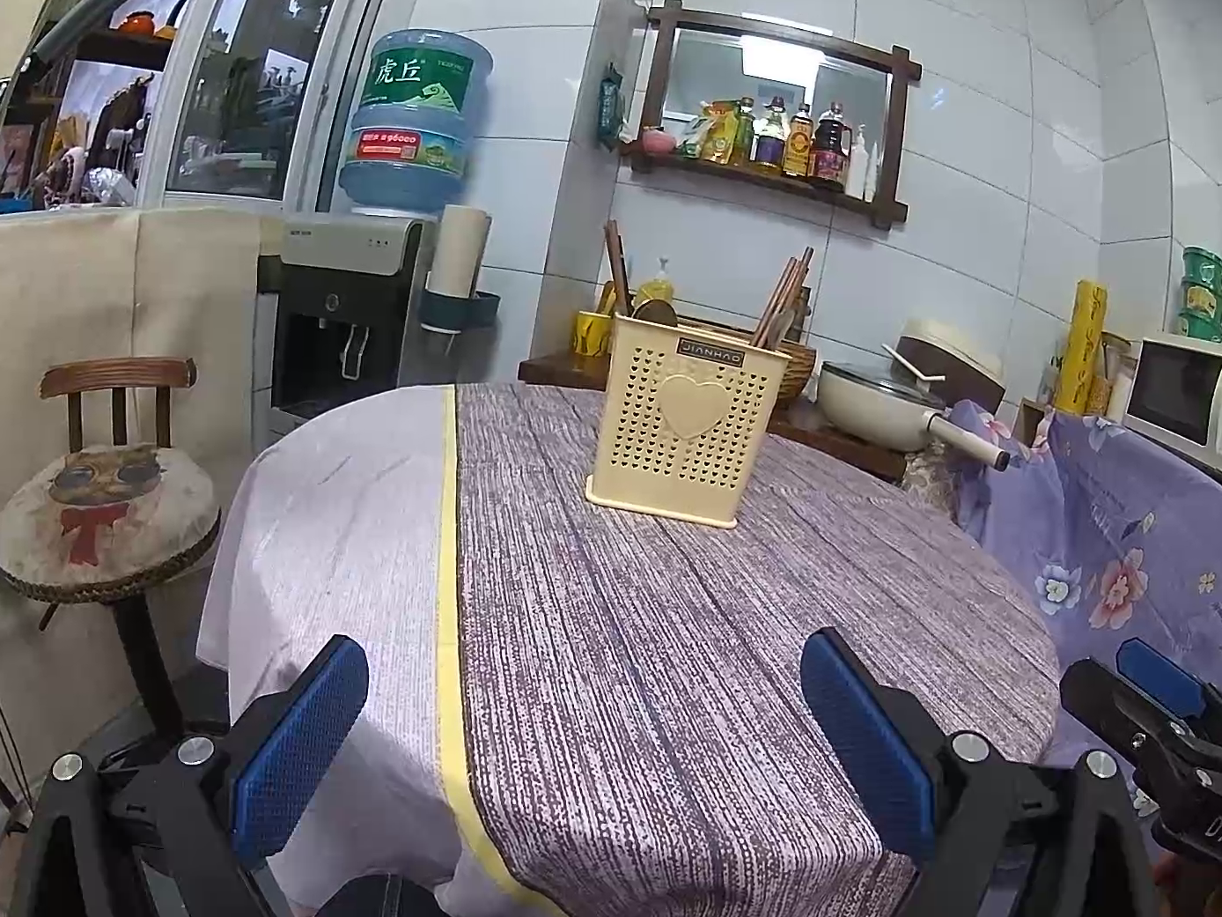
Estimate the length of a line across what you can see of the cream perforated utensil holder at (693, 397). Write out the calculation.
Actual span: about 13.0 cm
Edges: (605, 408), (761, 437)
Apparent span = sqrt((761 - 605)^2 + (437 - 408)^2) = 159 px
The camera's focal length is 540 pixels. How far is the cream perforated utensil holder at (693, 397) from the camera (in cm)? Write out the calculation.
Depth = focal length * actual span / apparent span = 540 * 13.0 / 159 = 44.2 cm
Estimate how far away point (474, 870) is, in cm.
17.2
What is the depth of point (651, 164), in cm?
125.8
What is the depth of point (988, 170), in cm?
99.4
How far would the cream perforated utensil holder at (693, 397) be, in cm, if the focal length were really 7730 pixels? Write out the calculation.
Depth = focal length * actual span / apparent span = 7730 * 13.0 / 159 = 632.0 cm
